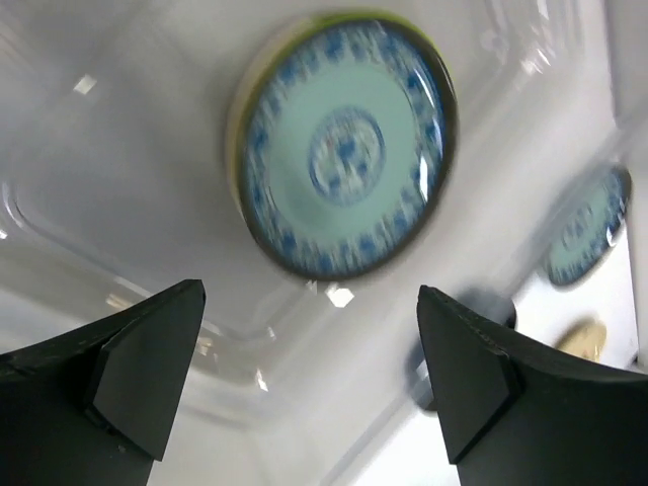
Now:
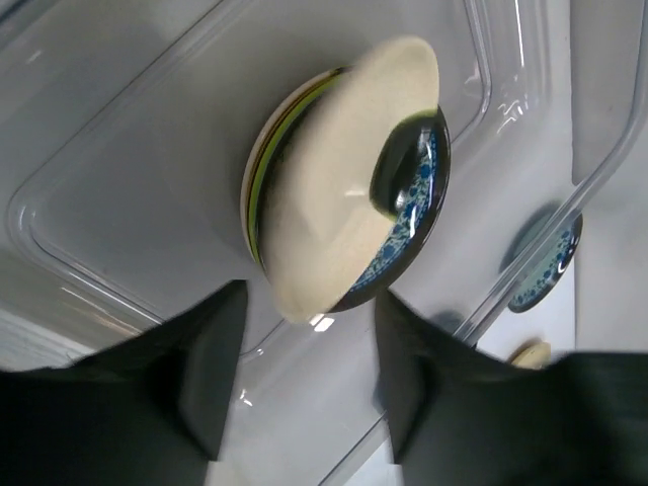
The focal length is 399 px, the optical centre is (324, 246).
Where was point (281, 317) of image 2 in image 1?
[293, 294]
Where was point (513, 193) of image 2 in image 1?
[546, 156]
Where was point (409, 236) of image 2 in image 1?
[422, 203]
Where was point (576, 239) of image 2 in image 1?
[624, 204]
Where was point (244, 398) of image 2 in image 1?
[260, 382]
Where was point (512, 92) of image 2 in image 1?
[533, 42]
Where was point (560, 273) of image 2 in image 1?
[611, 247]
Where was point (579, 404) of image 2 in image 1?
on the gripper
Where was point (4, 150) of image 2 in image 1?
out of view
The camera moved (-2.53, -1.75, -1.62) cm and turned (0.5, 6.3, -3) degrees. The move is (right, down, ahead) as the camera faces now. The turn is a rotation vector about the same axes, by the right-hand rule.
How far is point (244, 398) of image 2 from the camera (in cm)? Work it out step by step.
Match in image 1: (260, 382)
Lens distortion: small
Without the rotation = (260, 382) rotated by (-0.5, -6.3, 3) degrees = (206, 385)
Disparity in x = 206 − 244 = -38 px
Pixels from centre = 206 − 324 = -118 px
Depth = (focal length × move right − pixels from centre × move ahead) ÷ disparity = (399 × (-2.53) − (-118) × (-1.62)) ÷ (-38) = (-1009.47 − 191.16) ÷ (-38) = -1200.63 ÷ (-38) = 31.6 cm
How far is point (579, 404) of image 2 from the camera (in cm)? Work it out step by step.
Match in image 1: it moves with the camera, so can't triangulate
Estimated depth ≈ 3.5 cm
